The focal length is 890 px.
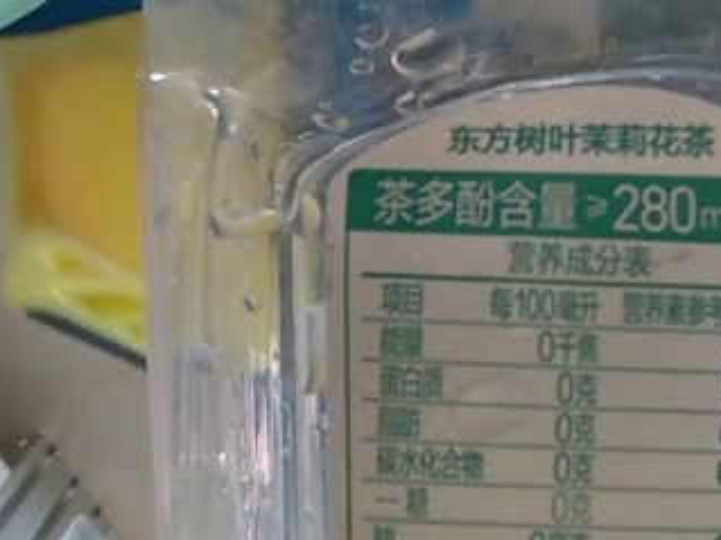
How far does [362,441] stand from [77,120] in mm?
54

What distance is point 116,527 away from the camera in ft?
2.36

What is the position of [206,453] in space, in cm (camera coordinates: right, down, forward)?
(-1.1, 1.3, 6.3)

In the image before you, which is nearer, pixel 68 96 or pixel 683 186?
pixel 683 186

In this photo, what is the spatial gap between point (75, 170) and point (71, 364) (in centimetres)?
62.2

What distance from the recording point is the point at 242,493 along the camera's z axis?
0.06 meters

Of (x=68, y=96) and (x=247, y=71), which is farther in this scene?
(x=68, y=96)

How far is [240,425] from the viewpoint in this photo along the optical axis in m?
0.06

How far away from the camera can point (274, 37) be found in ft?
0.21

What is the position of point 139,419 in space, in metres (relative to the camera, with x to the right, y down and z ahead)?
(-0.165, 0.113, 0.697)

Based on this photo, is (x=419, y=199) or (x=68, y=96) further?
(x=68, y=96)

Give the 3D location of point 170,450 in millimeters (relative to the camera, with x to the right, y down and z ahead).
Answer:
(-13, 13, 65)

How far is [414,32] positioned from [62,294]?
62mm

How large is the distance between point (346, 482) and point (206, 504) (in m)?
0.01

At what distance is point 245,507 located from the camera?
0.205 feet

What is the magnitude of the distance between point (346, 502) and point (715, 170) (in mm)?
32

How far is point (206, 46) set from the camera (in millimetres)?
65

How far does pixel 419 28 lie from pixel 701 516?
38mm

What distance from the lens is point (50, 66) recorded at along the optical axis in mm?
96

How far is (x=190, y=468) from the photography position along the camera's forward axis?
0.211 feet

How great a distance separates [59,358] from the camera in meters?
0.69
